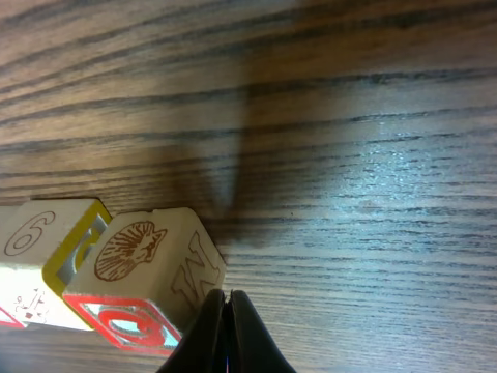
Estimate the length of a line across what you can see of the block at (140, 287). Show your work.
Physical size ≈ 4.3 cm
Edge pixels: (104, 336), (195, 214)
Apparent size = sqrt((195 - 104)^2 + (336 - 214)^2) = 152 px
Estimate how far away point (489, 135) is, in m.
0.062
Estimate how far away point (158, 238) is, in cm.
9.1
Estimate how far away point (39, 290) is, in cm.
9.3
